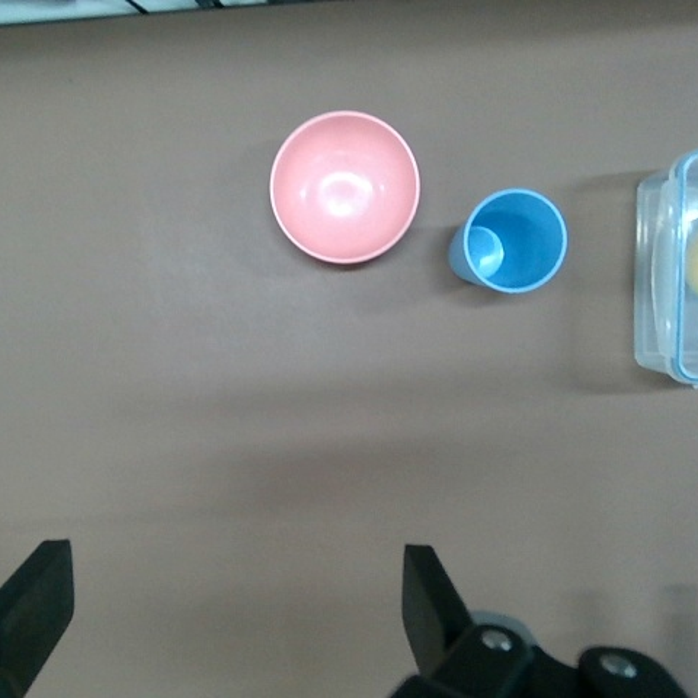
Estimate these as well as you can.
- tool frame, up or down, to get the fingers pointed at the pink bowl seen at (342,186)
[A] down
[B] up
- B
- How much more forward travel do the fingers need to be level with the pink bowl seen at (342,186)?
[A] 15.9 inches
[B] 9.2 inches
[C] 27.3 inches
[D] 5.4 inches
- A
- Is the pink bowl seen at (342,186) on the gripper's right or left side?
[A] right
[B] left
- A
